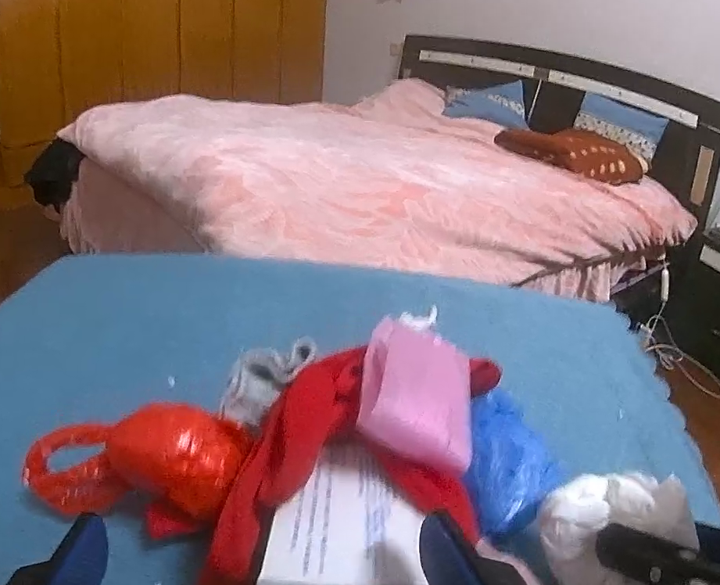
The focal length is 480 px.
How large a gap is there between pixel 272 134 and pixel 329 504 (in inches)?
40.89

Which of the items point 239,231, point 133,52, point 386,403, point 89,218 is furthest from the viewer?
point 133,52

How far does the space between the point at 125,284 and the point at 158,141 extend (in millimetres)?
524

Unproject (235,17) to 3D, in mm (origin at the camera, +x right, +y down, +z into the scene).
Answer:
(-718, -1910, 2807)

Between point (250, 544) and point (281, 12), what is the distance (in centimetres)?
359.8

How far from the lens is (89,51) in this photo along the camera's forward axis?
2.27 metres

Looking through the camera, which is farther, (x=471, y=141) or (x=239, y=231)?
(x=471, y=141)

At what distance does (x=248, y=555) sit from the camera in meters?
0.13

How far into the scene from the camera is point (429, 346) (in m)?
0.18

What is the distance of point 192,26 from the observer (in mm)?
2639

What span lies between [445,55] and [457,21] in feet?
0.78

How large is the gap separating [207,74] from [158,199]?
2.58 metres

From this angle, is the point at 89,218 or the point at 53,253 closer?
the point at 89,218

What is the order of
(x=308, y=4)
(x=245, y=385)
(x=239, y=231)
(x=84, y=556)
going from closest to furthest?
(x=84, y=556)
(x=245, y=385)
(x=239, y=231)
(x=308, y=4)

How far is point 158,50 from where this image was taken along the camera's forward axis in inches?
100.88

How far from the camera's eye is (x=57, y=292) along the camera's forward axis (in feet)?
1.20

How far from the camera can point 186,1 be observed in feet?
8.32

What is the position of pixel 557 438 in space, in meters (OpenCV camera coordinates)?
(0.129, 0.085, 0.277)

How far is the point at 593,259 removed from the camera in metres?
1.01

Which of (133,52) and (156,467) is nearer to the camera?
(156,467)

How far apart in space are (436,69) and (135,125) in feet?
6.74

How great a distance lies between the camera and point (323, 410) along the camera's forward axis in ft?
0.55

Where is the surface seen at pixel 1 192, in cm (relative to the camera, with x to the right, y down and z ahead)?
(-210.2, -72.9, 228.9)
